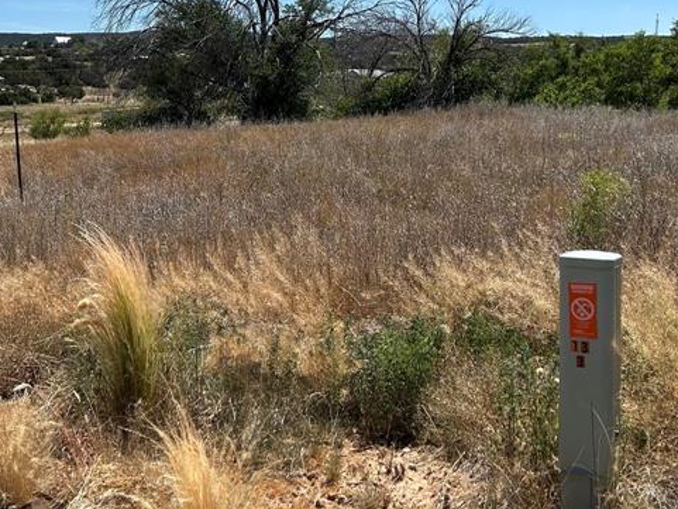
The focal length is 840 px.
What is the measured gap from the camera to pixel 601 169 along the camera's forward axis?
9.31m

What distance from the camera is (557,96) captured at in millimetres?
29271

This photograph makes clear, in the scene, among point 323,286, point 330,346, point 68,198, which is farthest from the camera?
point 68,198

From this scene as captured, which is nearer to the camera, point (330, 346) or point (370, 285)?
point (330, 346)

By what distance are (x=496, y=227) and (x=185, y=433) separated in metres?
3.93

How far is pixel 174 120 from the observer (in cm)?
3025

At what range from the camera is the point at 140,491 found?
386 cm

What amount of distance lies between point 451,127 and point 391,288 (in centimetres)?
1110

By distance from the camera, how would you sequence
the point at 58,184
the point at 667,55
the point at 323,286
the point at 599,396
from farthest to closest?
the point at 667,55, the point at 58,184, the point at 323,286, the point at 599,396

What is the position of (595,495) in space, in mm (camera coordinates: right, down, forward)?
(898, 843, 3316)

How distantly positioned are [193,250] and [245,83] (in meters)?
24.4

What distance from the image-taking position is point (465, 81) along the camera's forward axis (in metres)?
32.5

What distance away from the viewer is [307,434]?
4.39 m

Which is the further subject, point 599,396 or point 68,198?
point 68,198

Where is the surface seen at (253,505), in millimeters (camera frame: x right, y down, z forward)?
(-375, 1040, 3693)

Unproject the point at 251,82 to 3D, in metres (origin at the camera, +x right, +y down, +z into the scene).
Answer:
(-3.26, -6.41, 30.78)

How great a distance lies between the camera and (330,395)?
4699 mm

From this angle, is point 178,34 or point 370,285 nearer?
point 370,285

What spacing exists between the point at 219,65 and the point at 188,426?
28644mm

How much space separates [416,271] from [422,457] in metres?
1.96

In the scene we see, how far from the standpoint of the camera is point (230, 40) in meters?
30.7

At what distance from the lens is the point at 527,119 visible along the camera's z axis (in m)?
17.9

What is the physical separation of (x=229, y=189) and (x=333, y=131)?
7.50m
